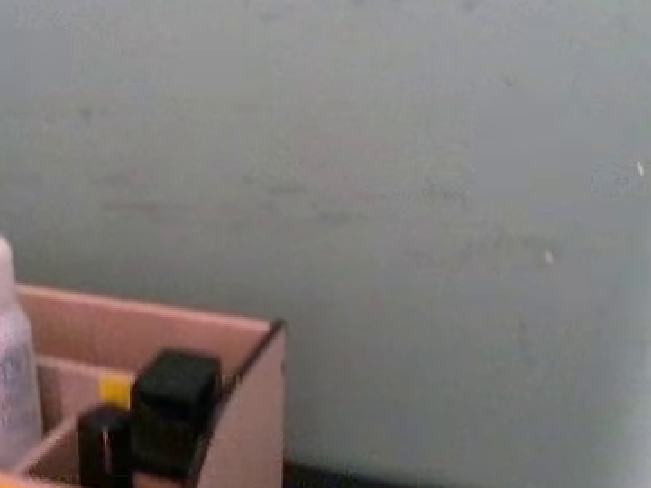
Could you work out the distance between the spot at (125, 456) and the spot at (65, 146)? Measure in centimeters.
24.4
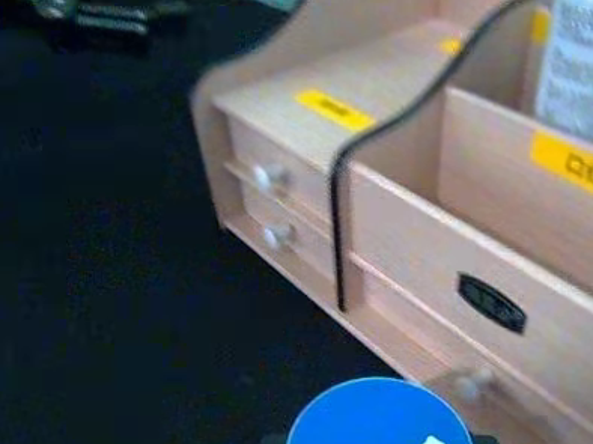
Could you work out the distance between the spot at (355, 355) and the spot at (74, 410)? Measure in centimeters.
13.0
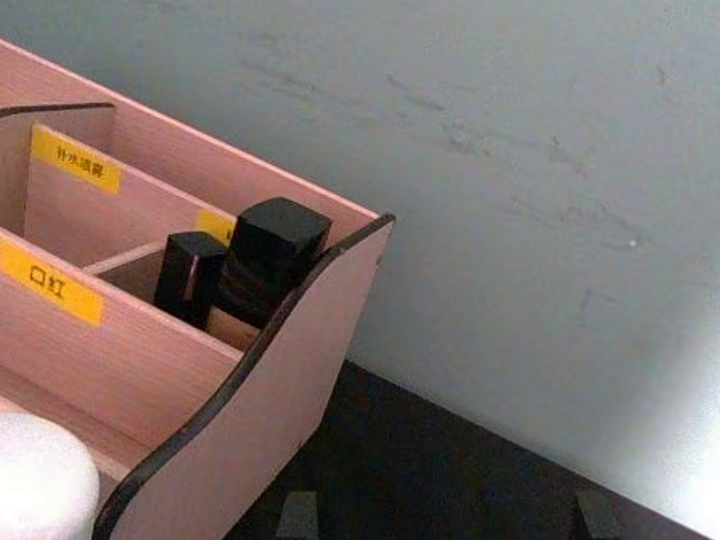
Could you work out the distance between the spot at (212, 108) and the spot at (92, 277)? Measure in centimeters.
22.9
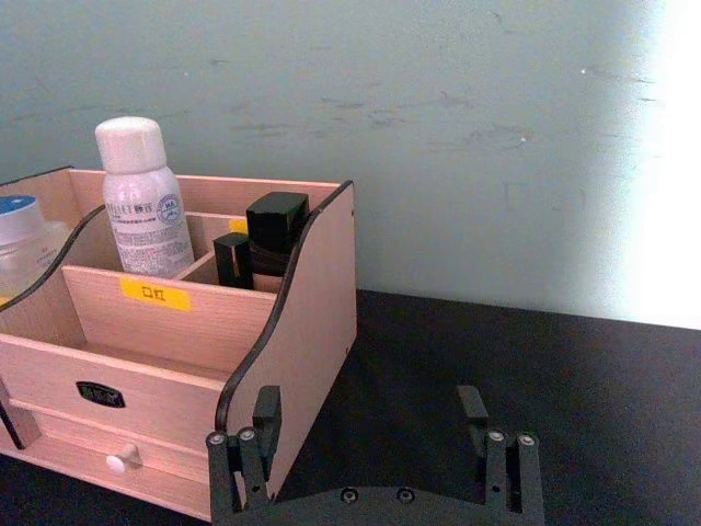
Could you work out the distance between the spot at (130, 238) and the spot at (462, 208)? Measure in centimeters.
27.9
